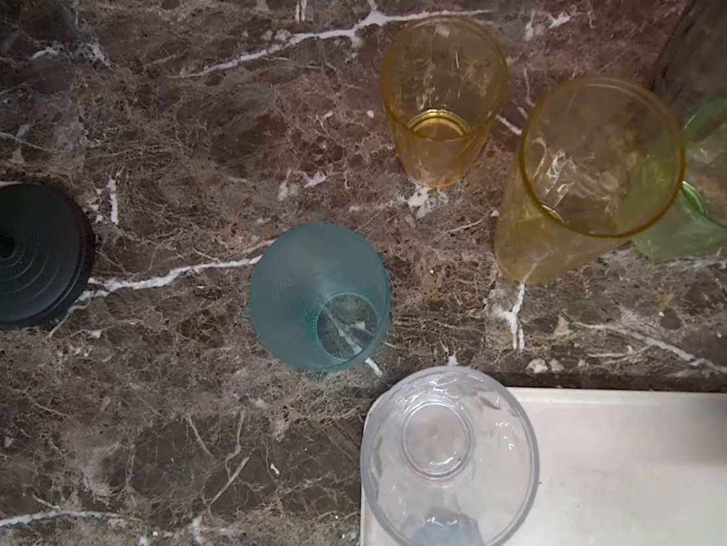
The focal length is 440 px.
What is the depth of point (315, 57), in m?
0.395
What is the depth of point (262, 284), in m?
0.252
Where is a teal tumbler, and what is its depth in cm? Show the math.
Pixel: (319, 286)
Endpoints: (249, 296), (390, 296)
Size in the image = 390 - 249 = 141 px
Physical size ≈ 8.0 cm
Depth = focal length * physical size / size in the image = 440 * 8.0 / 141 = 25.0 cm
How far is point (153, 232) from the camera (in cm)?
38.0
